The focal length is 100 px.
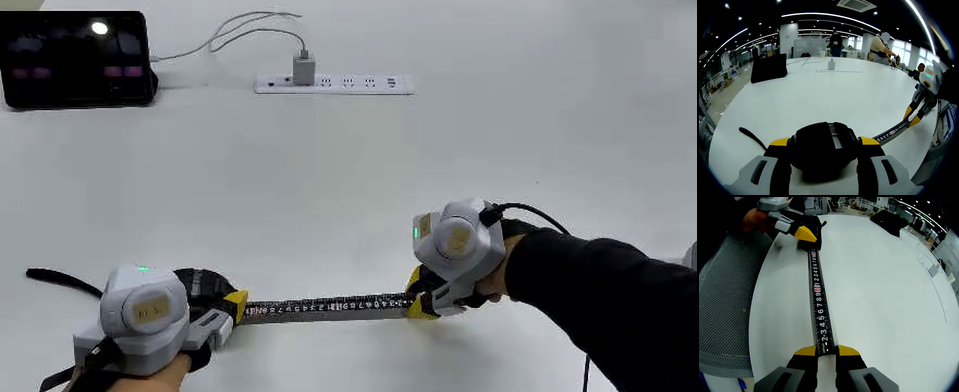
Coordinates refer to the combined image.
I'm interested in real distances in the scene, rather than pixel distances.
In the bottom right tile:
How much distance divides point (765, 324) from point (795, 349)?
7.1 centimetres

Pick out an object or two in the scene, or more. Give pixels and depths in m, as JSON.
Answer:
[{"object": "blade", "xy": [817, 292], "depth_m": 0.152}, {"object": "case", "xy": [813, 230], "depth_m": 0.190}]

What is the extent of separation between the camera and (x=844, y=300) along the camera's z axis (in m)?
0.157

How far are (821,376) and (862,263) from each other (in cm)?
23.1

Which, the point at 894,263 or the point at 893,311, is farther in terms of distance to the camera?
the point at 894,263

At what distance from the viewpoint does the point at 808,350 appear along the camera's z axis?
8.4 centimetres

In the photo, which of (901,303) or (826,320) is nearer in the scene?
(826,320)

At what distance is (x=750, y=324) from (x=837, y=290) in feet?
0.595

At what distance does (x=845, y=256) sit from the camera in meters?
0.209

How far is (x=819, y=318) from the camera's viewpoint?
4.87 inches

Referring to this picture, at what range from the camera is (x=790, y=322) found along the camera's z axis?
138 mm

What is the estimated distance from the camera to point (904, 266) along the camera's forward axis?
0.209 meters

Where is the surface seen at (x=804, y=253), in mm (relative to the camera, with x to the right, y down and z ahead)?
(-60, -102, 216)

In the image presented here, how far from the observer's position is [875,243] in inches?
9.76

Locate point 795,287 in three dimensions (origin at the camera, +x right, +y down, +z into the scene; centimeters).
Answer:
(-6.3, -1.4, 16.9)

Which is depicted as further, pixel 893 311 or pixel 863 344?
pixel 893 311

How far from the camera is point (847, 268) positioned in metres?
0.191

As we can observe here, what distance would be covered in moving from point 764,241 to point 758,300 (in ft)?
0.822
